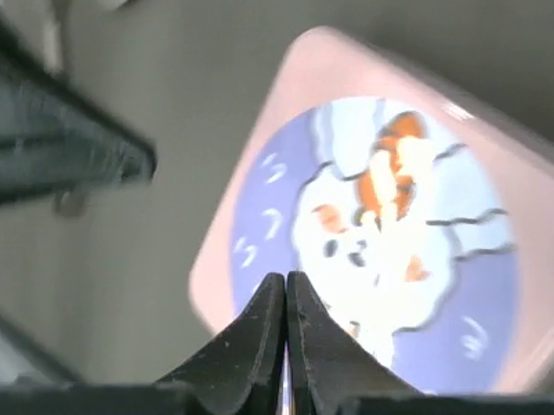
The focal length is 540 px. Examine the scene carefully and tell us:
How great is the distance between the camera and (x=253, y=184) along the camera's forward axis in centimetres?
29.4

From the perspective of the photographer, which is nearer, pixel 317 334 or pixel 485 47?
pixel 317 334

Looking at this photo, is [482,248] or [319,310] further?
[482,248]

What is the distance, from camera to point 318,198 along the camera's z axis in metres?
0.263

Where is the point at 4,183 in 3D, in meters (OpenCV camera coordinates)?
(-0.111, -0.010, 0.225)

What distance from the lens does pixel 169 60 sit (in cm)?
44.5

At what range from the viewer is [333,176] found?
0.841ft

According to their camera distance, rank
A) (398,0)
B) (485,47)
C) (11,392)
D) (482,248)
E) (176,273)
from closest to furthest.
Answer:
(11,392) → (482,248) → (485,47) → (398,0) → (176,273)

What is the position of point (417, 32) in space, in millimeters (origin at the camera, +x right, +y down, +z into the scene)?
(77, -95, 290)

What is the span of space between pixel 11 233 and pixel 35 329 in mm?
127

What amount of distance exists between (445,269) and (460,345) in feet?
0.101

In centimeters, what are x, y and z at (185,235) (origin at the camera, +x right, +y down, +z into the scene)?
(-7.2, 2.3, 43.4)

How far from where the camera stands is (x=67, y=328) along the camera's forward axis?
1.912 feet

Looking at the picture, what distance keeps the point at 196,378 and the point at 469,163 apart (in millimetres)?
163

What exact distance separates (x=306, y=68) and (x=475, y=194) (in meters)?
0.108

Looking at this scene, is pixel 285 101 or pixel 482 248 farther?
pixel 285 101

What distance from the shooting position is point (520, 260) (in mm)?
197

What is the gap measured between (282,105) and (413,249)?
0.337ft

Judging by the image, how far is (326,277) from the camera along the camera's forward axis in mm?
261

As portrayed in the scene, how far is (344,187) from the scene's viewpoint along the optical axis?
252mm

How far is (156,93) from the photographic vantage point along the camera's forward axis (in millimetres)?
458

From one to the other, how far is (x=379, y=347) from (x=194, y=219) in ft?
0.732

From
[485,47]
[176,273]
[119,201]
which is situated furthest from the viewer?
[119,201]
